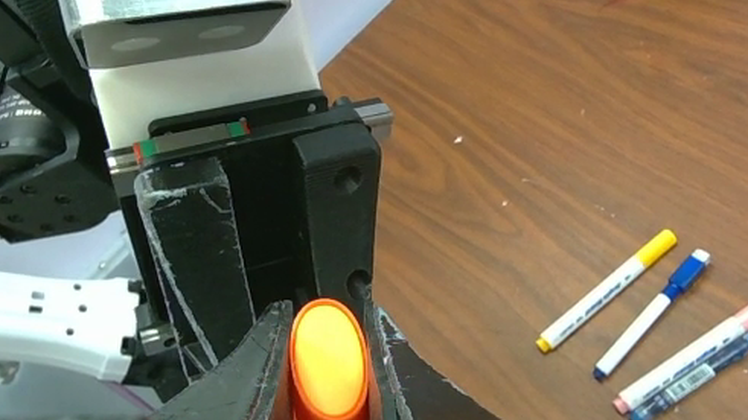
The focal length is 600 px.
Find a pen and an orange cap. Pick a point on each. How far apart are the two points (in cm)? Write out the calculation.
Pen: pixel (663, 241), depth ≈ 42.0 cm
Orange cap: pixel (328, 344), depth ≈ 11.7 cm
Gap in the image plane ≈ 23.4 cm
Depth gap = 42.0 − 11.7 = 30.3 cm
Distance = √(gap in the image plane² + depth gap²) = √(23.4² + 30.3²) = 38.3 cm
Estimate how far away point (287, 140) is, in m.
0.157
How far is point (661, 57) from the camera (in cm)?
49.5
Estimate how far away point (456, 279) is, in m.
0.497
